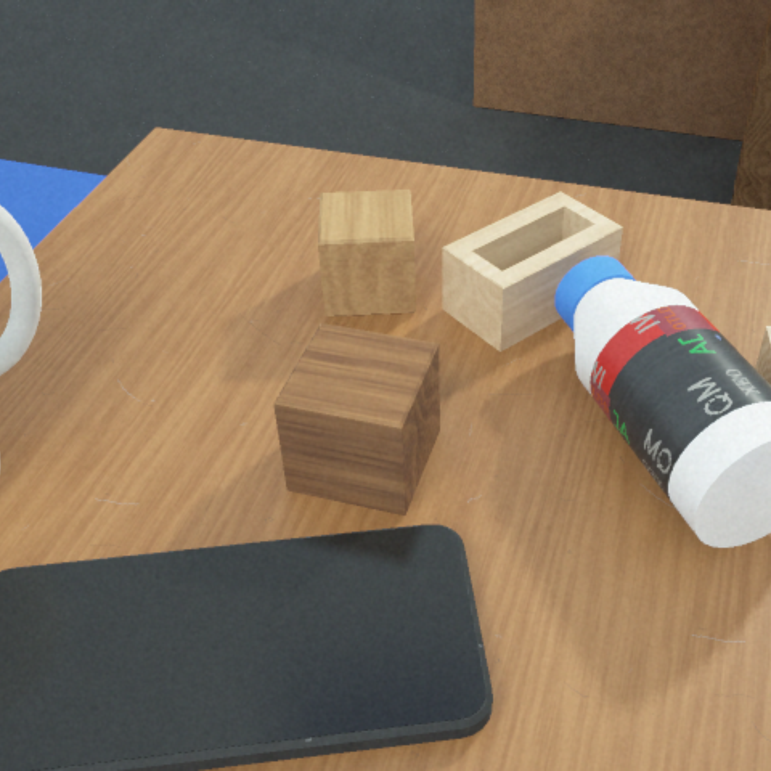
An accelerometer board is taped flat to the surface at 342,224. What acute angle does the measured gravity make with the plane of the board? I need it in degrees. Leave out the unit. 90
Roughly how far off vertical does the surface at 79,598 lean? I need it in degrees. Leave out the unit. 90
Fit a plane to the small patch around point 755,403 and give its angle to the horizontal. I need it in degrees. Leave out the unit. 6
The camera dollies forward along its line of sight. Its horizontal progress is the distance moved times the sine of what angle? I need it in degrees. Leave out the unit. 48
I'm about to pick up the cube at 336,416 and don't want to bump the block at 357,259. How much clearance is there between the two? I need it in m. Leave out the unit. 0.056
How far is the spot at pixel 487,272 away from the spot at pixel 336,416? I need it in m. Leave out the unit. 0.103
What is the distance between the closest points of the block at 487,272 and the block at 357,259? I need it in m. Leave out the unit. 0.011
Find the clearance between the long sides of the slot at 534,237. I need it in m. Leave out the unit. 0.018
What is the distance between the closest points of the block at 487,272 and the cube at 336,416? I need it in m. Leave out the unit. 0.051
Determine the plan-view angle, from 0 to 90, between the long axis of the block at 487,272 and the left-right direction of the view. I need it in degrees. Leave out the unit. 37
